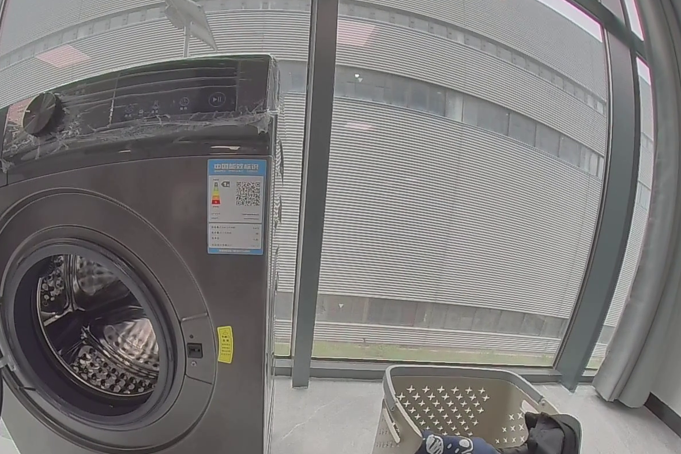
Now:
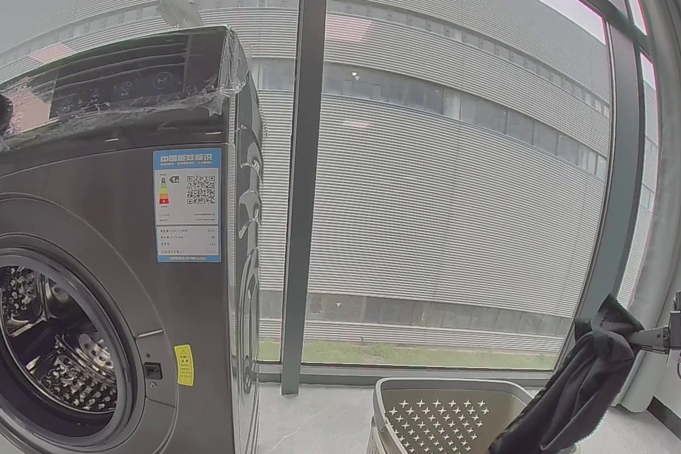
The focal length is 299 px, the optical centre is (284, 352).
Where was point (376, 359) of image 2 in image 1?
[380, 357]
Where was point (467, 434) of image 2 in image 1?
[469, 420]
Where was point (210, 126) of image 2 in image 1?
[258, 141]
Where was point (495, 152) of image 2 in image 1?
[495, 157]
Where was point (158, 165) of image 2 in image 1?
[211, 171]
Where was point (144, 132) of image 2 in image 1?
[200, 142]
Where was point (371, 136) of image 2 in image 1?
[373, 138]
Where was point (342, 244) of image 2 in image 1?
[346, 246]
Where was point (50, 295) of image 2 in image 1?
[77, 289]
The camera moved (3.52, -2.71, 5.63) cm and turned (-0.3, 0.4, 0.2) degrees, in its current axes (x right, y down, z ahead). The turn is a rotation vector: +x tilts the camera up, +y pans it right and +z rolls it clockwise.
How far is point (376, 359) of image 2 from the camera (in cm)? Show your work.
In image 1: (380, 357)
Lens distortion: small
With the camera's turn undone = (380, 357) rotated by (0.3, -0.4, -0.2) degrees = (378, 355)
Disparity in y = 355 - 359 = -4 px, too small to triangulate
Depth by eye ≈ 125.4 cm
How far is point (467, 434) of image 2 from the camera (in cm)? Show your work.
In image 1: (469, 420)
Lens distortion: too large to triangulate
Depth by eye ≈ 64.8 cm
